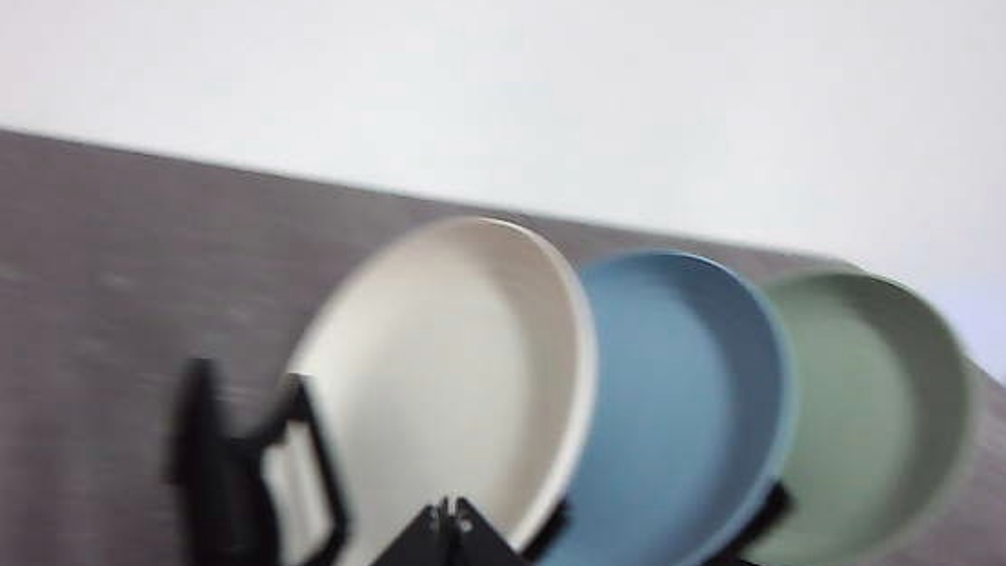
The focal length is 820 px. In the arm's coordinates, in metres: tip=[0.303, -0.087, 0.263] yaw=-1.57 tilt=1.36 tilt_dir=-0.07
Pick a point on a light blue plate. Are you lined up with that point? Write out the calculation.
Light blue plate: pixel (683, 457)
Where the gripper would land, going straight down: below the picture
Gap right in the picture ~ 0.177 m
Gap up in the picture ~ 0.238 m
Picture right, in the arm's axes = (cos(yaw), sin(yaw)) = (cos(-1.57), sin(-1.57)) = (0.001, -1.000)
Picture up, in the arm's axes = (-sin(yaw), cos(yaw)) = (1.000, 0.001)
Move = gap right * picture right + gap up * picture up = 0.177 * (0.001, -1.000) + 0.238 * (1.000, 0.001) = (0.238, -0.177) m
Goal = tip + move = (0.303, -0.087) + (0.238, -0.177) = (0.541, -0.264) m
Length of the move = sqrt(0.238**2 + (-0.177)**2) = 0.297 m
Lined up (within 0.02 m)? 0.297 >= 0.02, so no
